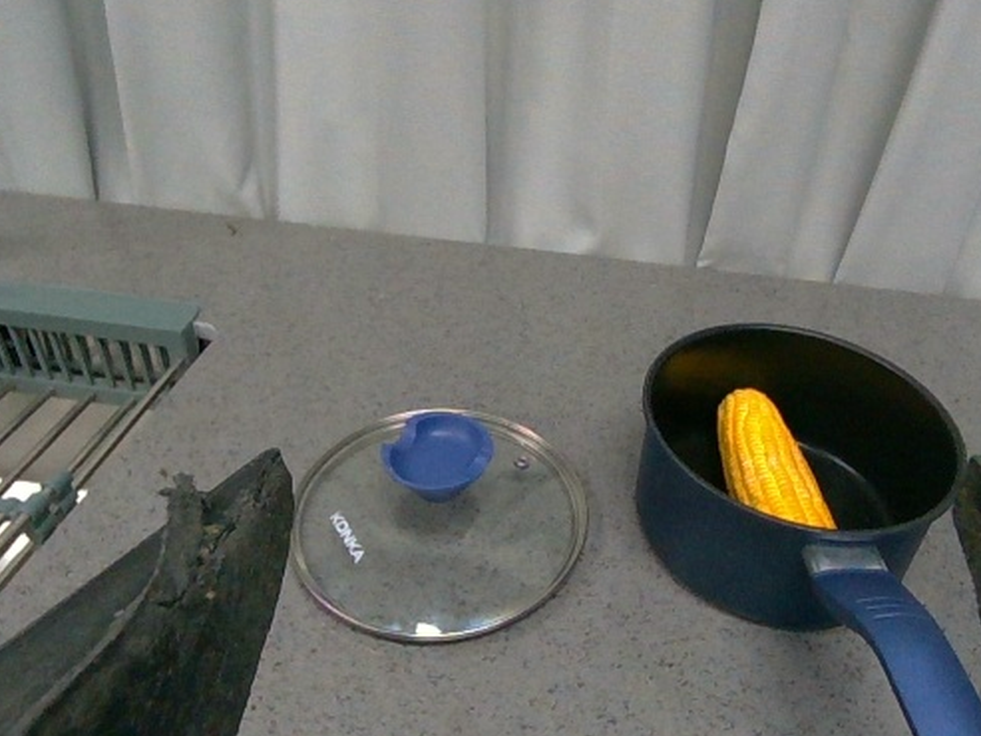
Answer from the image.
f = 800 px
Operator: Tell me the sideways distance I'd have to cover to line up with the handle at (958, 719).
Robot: 12.9 centimeters to the right
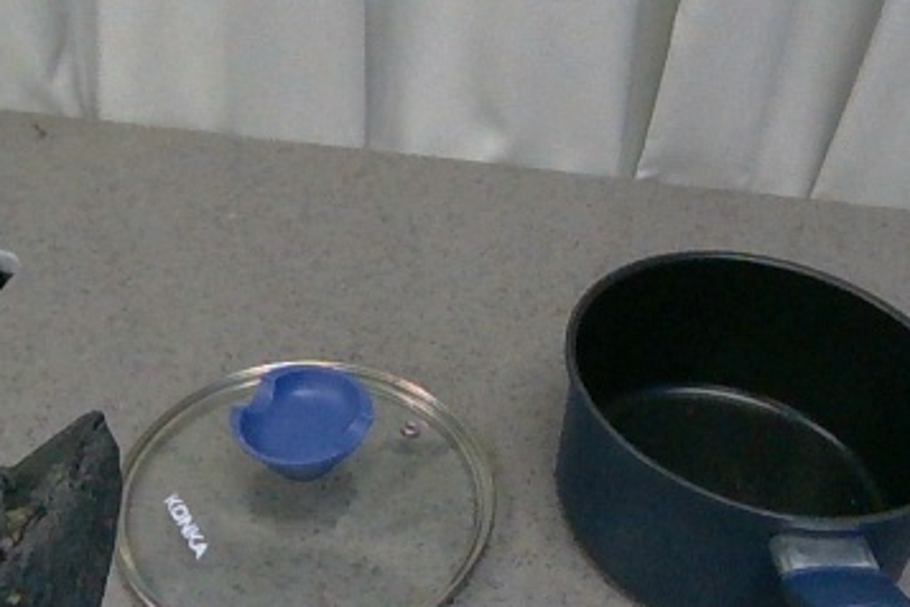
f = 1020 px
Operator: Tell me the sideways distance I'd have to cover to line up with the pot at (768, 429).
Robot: 15.4 centimeters to the right
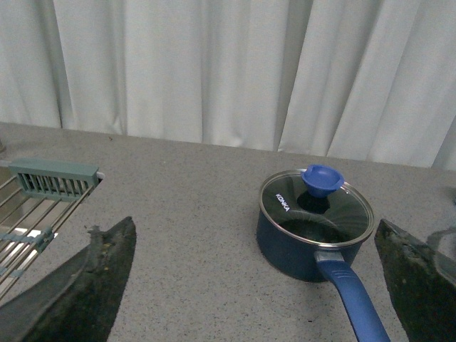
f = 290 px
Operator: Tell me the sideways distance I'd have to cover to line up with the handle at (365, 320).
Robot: 11.6 centimeters to the right
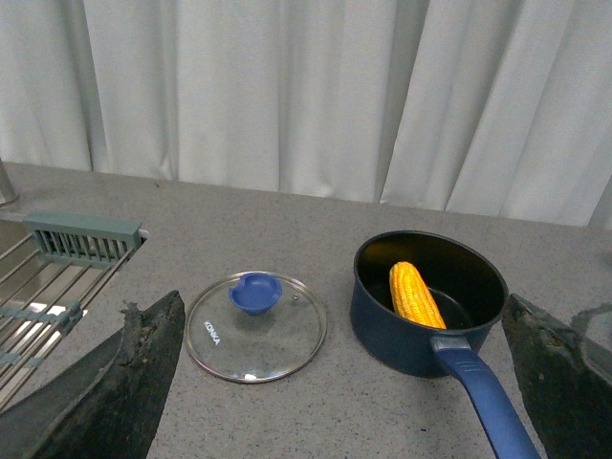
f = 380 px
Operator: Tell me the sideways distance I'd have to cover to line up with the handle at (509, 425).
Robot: 13.2 centimeters to the right
